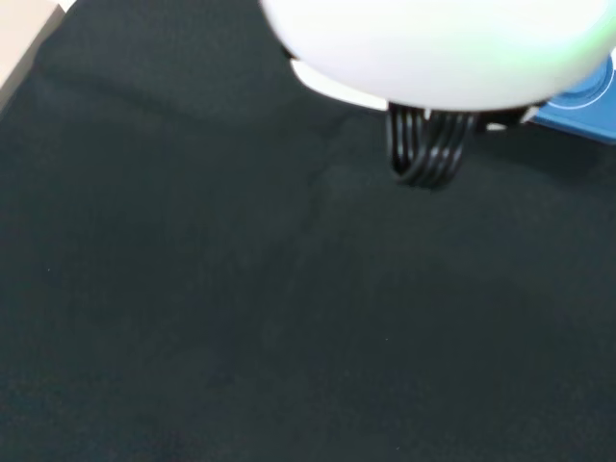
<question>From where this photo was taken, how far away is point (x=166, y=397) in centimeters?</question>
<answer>32.7 centimetres, roughly.</answer>
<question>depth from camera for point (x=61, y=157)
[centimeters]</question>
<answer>That's 40.2 centimetres.</answer>
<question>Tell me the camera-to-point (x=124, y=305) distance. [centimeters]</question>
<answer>35.3 centimetres or so.</answer>
